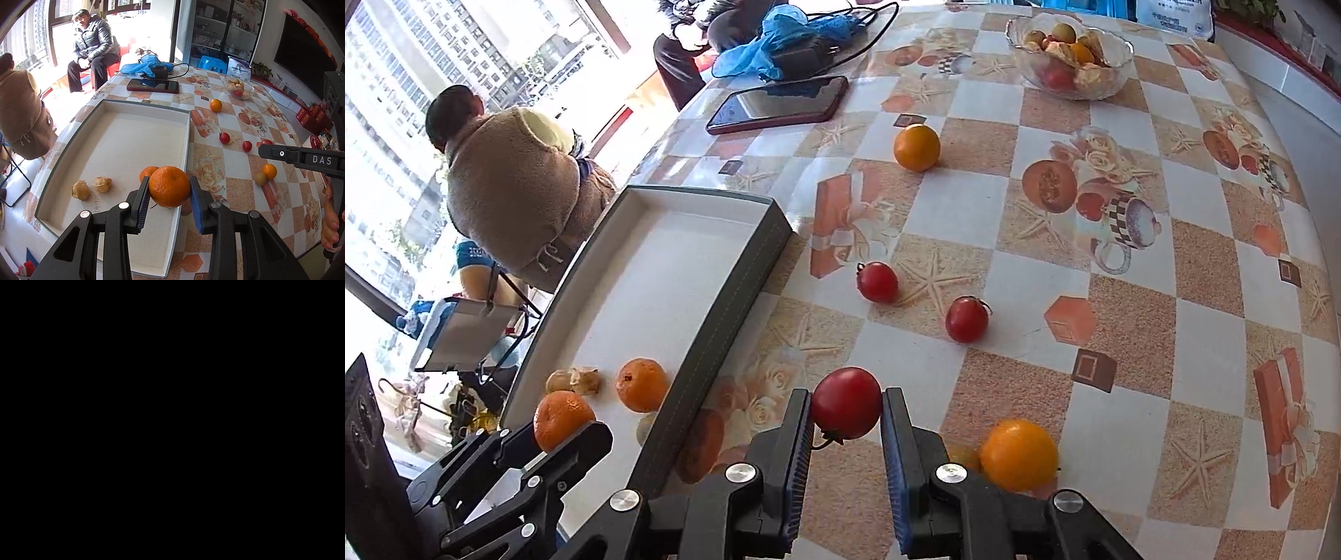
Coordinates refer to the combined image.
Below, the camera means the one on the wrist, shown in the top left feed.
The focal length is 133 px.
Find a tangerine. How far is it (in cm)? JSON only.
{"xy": [168, 186], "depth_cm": 9.6}
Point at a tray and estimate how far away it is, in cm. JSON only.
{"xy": [129, 133], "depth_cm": 25.6}
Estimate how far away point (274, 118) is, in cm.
37.3
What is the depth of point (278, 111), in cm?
40.6
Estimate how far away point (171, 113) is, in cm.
27.6
